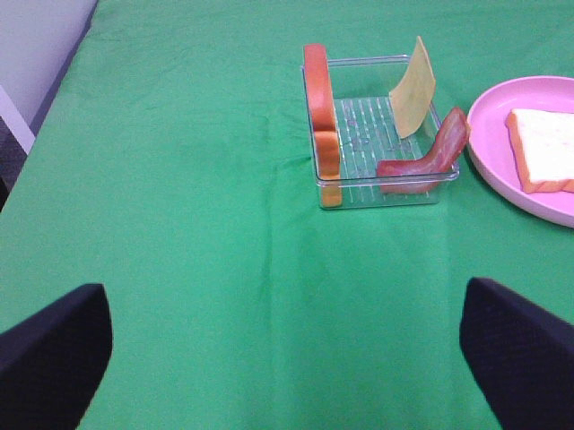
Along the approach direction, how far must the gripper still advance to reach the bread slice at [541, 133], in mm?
347
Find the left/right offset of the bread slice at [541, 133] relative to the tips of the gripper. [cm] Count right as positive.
26.8
